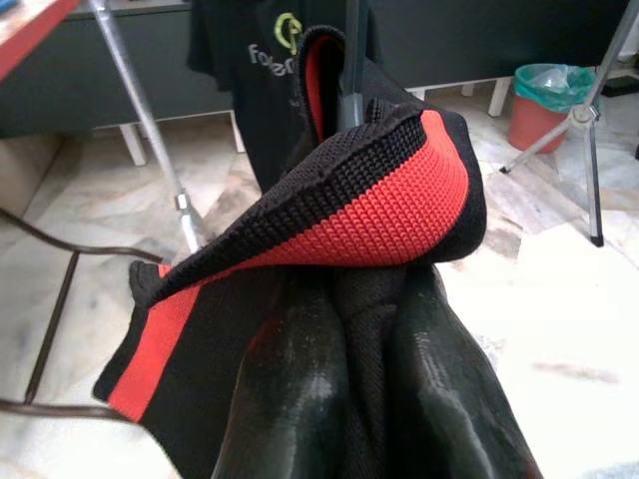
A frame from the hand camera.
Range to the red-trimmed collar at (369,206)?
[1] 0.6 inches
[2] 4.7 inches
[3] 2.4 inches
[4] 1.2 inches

3

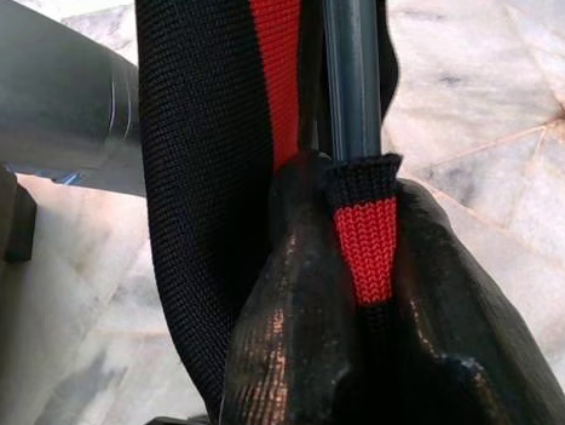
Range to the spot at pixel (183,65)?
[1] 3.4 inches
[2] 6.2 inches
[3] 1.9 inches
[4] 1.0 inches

1

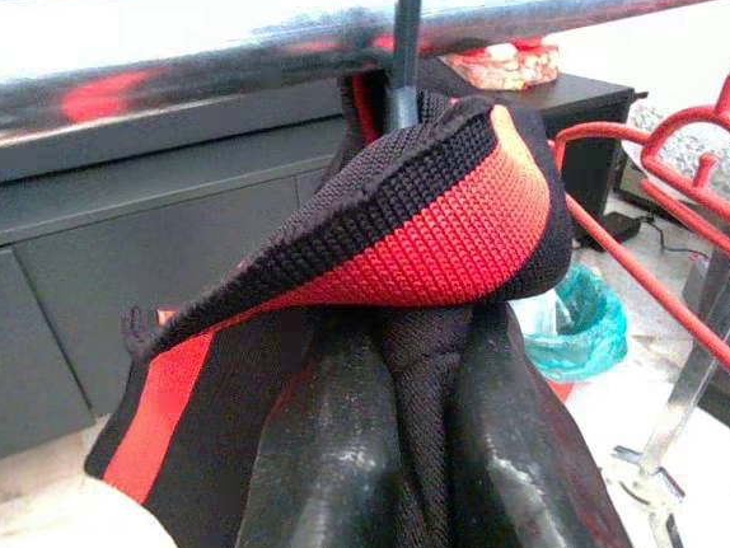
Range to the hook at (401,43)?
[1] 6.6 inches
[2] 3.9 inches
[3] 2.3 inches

2

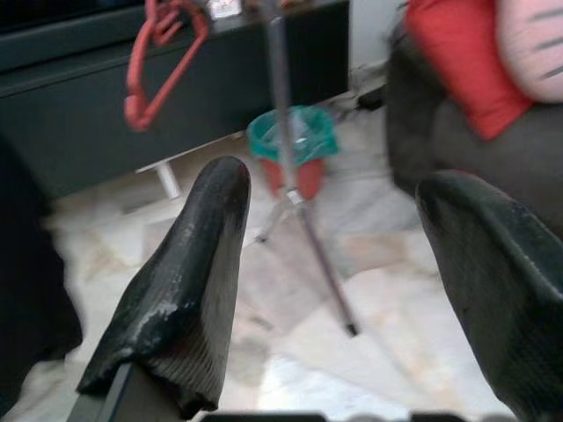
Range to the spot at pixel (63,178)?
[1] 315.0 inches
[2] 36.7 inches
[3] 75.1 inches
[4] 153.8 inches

2

